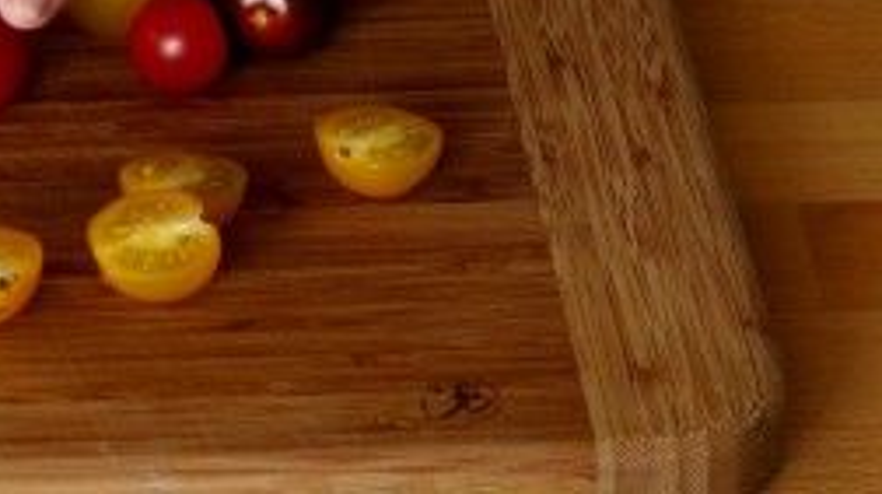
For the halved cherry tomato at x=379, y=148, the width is two centimetres.
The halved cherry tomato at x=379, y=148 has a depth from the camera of one hundred twenty-seven centimetres.
